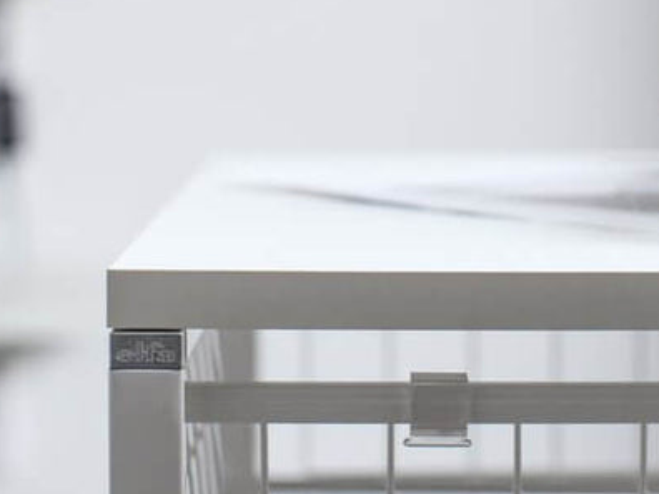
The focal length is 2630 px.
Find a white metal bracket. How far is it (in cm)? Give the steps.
Position in the image: (440, 411)
Endpoints: (435, 446), (445, 373)
Size in the image = √((445 − 435)² + (446 − 373)²) = 74 px
Physical size ≈ 2.2 cm
Distance from the camera = focal length × physical size ÷ size in the image = 2630 × 2.2 ÷ 74 = 78.2 cm
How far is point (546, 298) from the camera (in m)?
0.767
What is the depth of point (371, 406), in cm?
76.4
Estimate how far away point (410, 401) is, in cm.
76.5
